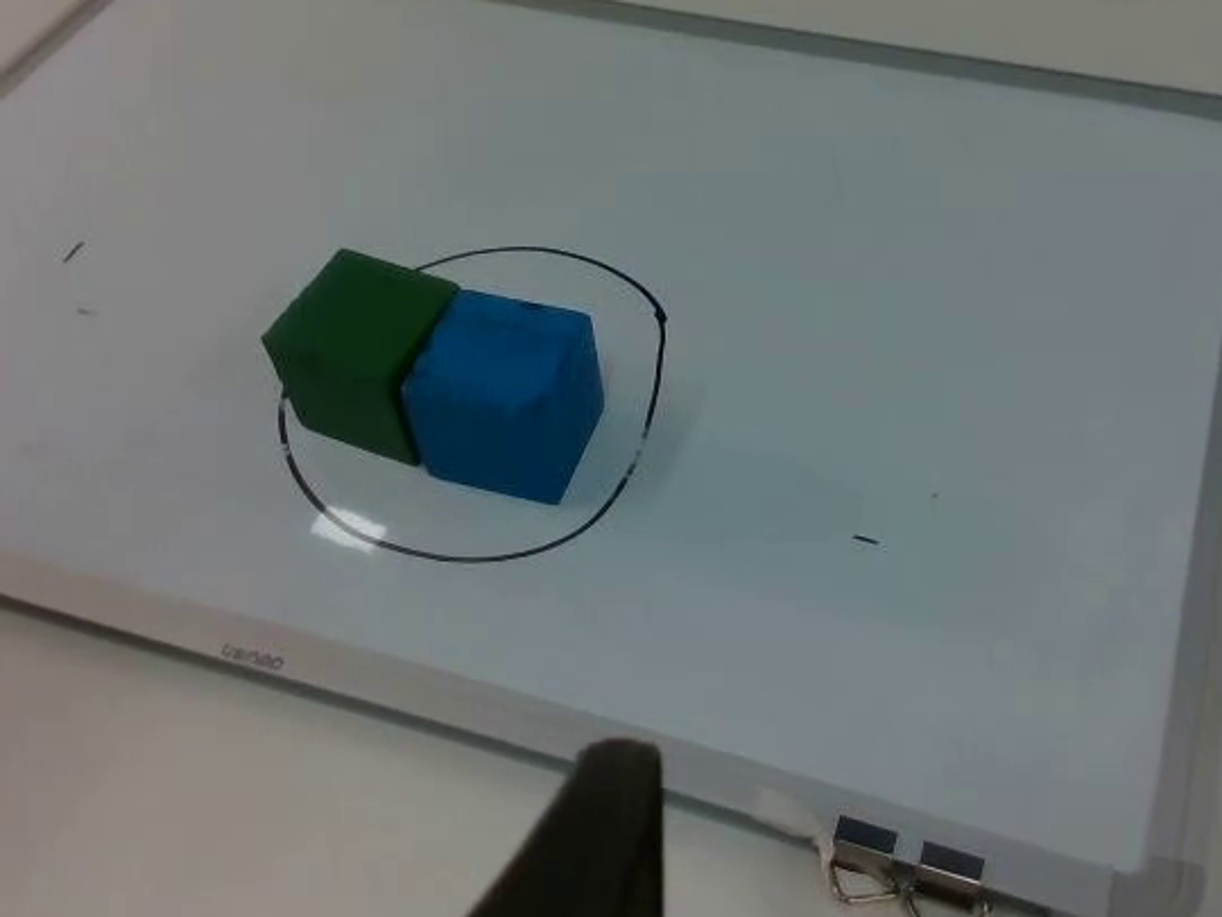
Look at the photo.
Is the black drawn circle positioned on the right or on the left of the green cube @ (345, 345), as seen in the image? right
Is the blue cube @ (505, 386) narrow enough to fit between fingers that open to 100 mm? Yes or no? yes
